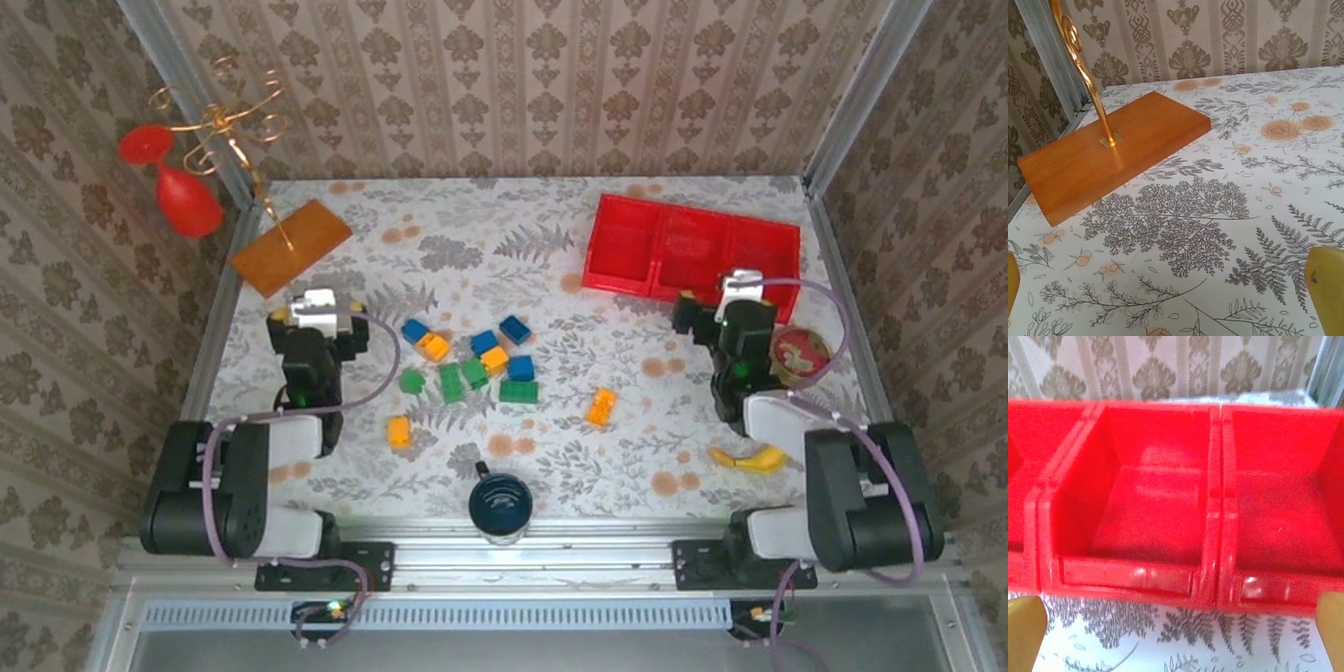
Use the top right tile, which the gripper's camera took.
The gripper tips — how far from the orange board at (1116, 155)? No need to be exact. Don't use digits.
two hundred forty millimetres
